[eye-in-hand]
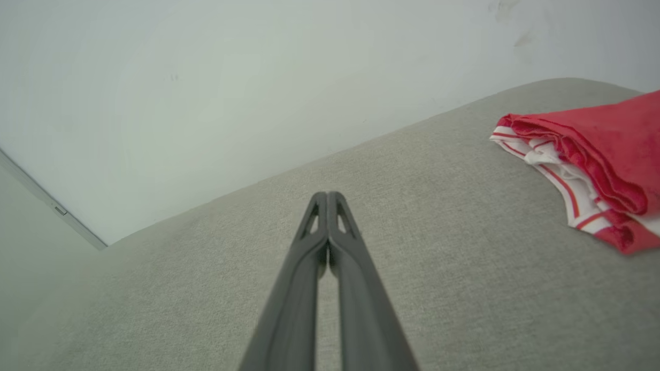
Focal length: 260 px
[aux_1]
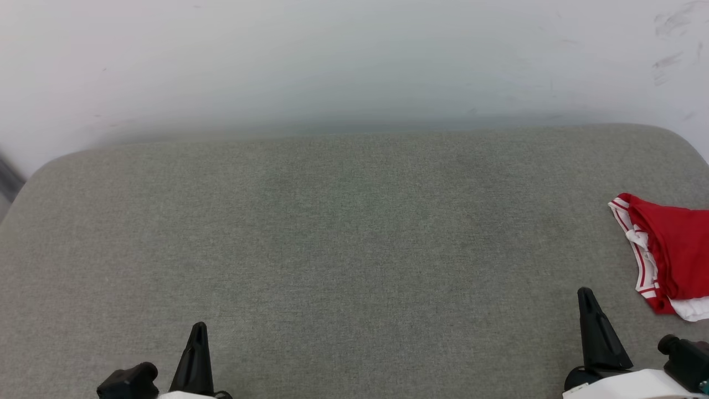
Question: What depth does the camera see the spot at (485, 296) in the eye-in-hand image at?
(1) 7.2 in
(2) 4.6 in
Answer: (1) 7.2 in

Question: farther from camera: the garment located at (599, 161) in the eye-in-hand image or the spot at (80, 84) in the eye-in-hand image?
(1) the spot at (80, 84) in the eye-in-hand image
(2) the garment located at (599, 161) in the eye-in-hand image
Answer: (1) the spot at (80, 84) in the eye-in-hand image

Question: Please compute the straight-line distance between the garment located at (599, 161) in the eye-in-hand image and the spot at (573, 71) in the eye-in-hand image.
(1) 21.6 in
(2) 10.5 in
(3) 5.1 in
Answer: (1) 21.6 in

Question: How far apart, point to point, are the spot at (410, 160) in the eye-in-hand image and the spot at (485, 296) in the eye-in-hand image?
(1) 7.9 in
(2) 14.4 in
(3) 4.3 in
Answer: (1) 7.9 in

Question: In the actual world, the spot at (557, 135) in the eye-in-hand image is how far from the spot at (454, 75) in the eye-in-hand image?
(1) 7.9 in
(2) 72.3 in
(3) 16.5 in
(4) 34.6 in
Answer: (3) 16.5 in

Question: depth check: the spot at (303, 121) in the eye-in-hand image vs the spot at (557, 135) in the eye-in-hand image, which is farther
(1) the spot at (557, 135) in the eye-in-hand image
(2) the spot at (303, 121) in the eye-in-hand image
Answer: (2) the spot at (303, 121) in the eye-in-hand image

